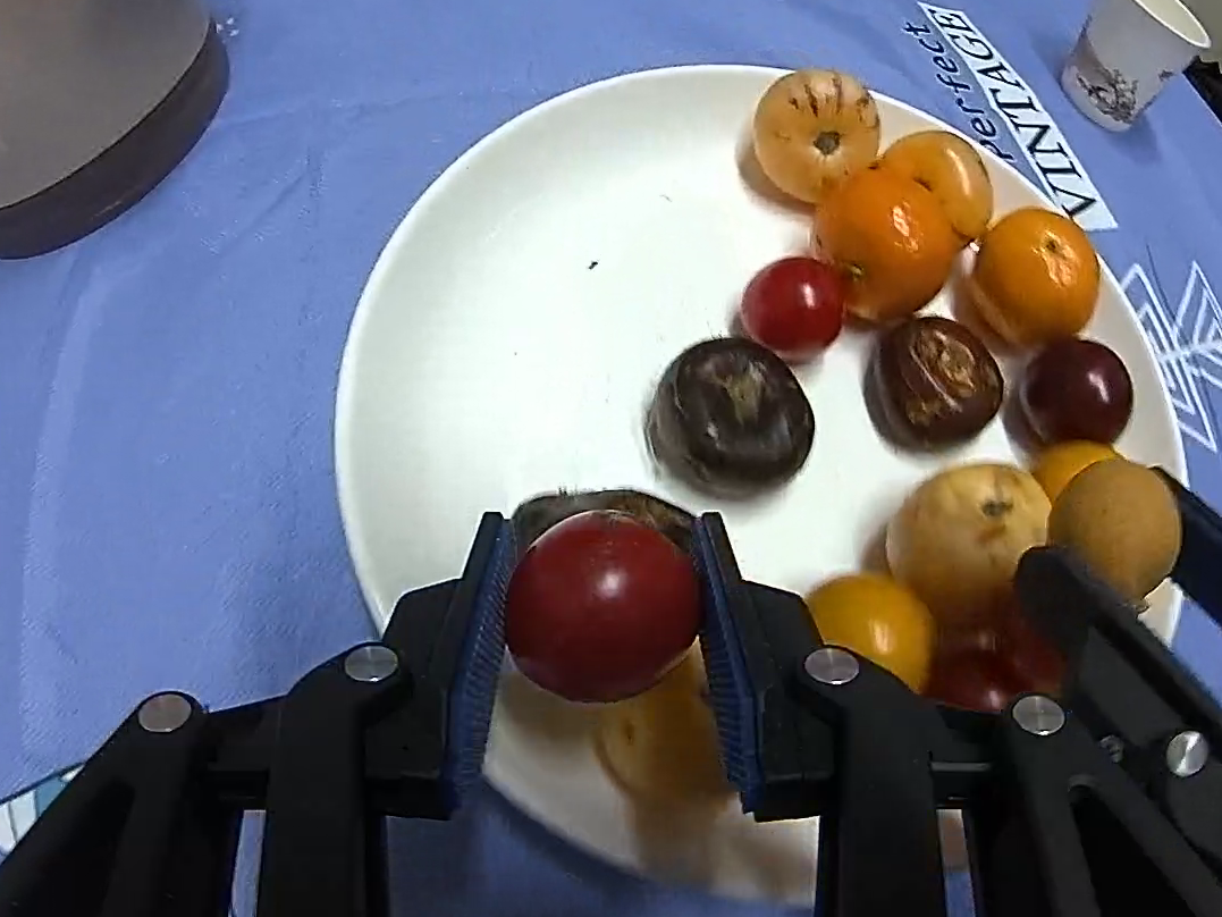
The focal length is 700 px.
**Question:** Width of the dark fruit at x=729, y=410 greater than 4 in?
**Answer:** No.

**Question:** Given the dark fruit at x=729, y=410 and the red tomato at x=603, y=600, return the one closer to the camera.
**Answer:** The red tomato.

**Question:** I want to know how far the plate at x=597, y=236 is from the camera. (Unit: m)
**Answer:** 0.23 m.

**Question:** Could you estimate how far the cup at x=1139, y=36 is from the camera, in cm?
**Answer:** 26 cm.

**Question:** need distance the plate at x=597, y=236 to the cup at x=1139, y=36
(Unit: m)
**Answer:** 0.31 m.

